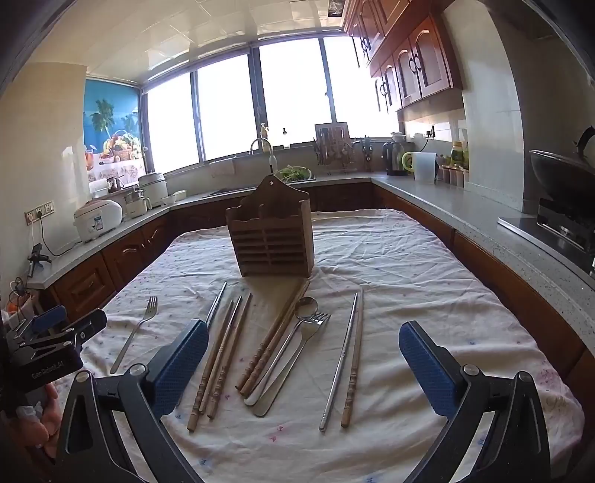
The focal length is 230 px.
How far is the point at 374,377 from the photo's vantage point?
0.203 metres

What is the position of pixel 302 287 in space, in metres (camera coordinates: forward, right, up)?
(0.389, 0.000, -0.056)

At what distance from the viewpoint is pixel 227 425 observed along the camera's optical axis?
16.7 centimetres

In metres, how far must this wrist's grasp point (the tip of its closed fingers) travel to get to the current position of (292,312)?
0.207

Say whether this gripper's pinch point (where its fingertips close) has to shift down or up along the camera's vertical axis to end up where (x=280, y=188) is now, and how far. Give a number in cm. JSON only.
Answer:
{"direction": "up", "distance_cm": 16.5}

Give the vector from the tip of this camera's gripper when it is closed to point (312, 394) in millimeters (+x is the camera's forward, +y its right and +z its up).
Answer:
(69, 9, -103)

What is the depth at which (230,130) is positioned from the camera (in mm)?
1908

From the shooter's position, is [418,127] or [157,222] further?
[418,127]

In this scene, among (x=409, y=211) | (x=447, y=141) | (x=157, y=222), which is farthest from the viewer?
(x=157, y=222)

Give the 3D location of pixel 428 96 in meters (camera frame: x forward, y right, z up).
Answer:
(0.806, 0.627, 0.793)

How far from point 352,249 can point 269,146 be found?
151.5 cm

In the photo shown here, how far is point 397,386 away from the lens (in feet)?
0.608

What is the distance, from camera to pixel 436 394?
0.211 ft

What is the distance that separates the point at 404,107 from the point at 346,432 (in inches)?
62.57

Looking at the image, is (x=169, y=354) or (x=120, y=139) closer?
(x=169, y=354)

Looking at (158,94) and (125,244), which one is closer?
(125,244)

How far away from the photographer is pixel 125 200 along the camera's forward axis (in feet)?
4.245

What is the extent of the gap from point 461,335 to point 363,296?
162 millimetres

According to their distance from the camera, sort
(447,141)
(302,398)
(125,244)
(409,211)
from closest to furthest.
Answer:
(302,398) < (409,211) < (125,244) < (447,141)

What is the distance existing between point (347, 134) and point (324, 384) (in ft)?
5.802

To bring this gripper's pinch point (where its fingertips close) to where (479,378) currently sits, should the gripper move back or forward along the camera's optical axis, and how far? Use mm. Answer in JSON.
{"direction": "back", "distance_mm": 76}

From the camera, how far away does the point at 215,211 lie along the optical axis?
1464 millimetres

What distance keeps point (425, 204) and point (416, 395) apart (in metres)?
0.619

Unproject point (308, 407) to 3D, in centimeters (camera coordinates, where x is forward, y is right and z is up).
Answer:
(18.4, 0.6, -14.6)

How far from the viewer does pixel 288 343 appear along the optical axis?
0.889 feet

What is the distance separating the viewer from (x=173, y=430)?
0.502ft

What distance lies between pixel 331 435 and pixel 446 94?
1.238 meters
